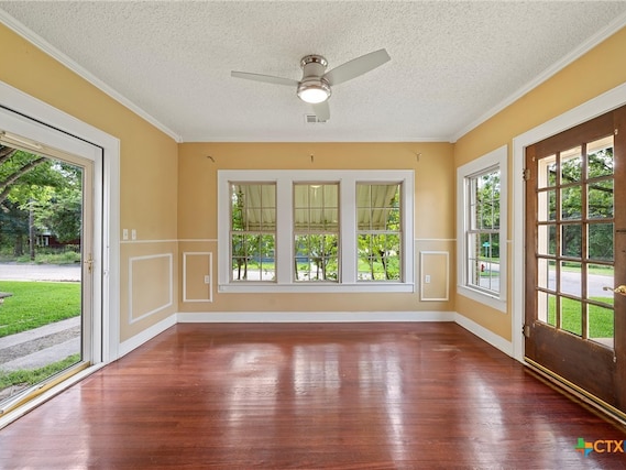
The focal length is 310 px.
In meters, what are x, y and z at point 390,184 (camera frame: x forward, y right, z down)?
(4.37, 1.10, -0.72)

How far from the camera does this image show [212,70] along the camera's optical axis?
2.54 meters

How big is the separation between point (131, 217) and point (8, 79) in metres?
1.51

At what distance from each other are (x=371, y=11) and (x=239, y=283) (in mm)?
3461

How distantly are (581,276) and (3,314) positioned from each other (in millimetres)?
4109

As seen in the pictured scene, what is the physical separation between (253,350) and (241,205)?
6.78ft

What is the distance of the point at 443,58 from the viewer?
235cm

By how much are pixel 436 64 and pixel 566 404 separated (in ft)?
8.90

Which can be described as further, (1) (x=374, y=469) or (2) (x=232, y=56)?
(2) (x=232, y=56)

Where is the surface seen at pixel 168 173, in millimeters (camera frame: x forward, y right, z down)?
(4034, -1889, -808)

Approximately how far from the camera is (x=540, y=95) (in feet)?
8.64

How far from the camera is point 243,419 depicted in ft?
6.60

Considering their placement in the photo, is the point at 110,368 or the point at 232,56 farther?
the point at 110,368

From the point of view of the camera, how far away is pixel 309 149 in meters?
4.26

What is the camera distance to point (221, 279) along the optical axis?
426 centimetres

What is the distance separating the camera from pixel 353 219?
4.27m

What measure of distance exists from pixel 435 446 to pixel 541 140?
8.40 feet

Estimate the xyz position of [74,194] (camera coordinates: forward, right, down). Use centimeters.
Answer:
(272, -210, -36)

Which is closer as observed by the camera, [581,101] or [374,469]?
[374,469]

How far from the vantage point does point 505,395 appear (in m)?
2.30

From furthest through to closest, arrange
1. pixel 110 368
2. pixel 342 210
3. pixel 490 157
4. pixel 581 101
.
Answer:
pixel 342 210 > pixel 490 157 > pixel 110 368 > pixel 581 101

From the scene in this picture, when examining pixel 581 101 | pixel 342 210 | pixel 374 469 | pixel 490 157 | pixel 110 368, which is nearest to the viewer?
pixel 374 469

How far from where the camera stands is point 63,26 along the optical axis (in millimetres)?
2027
